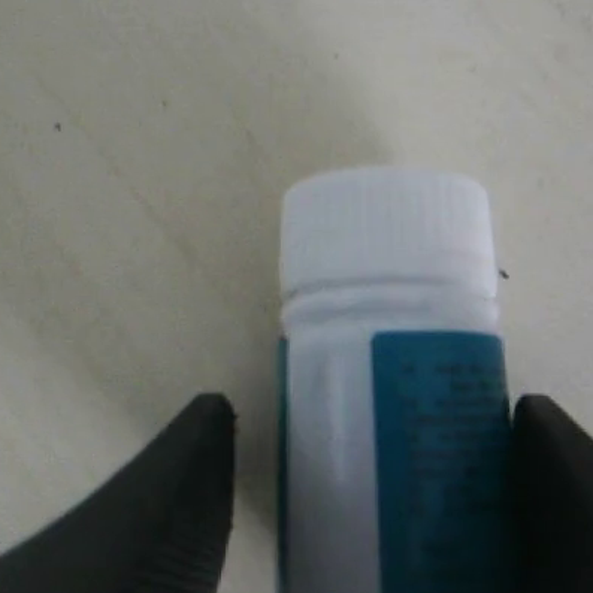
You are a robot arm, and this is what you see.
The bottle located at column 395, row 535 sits 2.7 centimetres from the gripper's fingertips.
